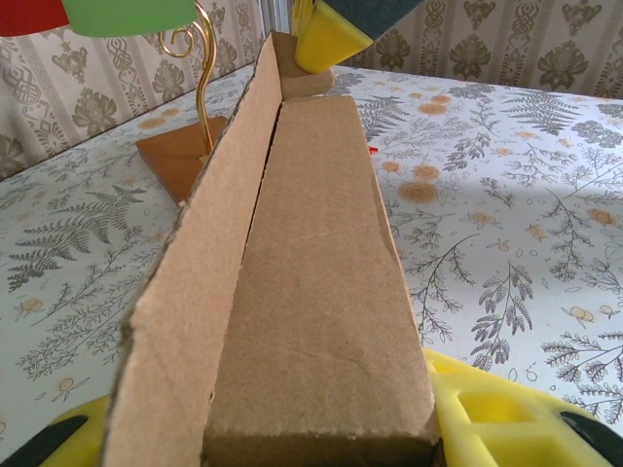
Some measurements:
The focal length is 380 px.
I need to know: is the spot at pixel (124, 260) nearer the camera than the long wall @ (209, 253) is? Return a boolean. False
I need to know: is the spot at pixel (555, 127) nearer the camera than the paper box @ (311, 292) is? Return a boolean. False
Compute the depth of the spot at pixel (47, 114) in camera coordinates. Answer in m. 0.487
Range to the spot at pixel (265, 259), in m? 0.092
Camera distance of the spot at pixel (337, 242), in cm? 9.8
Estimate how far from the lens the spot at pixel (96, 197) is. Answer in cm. 41.0
